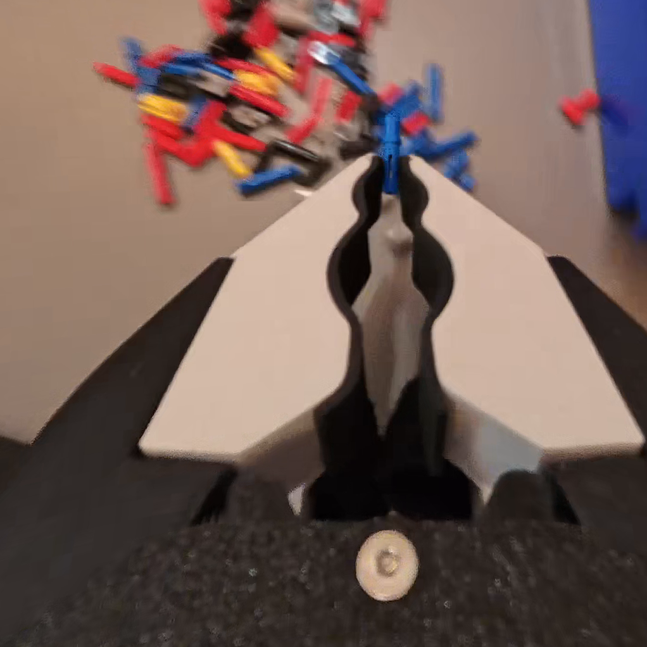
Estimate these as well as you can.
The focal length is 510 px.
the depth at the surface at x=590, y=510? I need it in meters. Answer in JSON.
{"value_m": 0.060}
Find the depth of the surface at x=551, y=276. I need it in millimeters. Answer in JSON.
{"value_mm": 86}
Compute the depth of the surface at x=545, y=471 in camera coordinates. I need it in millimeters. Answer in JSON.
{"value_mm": 64}
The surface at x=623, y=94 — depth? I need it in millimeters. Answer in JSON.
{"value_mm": 155}
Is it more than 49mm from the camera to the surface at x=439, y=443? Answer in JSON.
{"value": true}
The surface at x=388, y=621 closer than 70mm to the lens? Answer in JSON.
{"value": true}
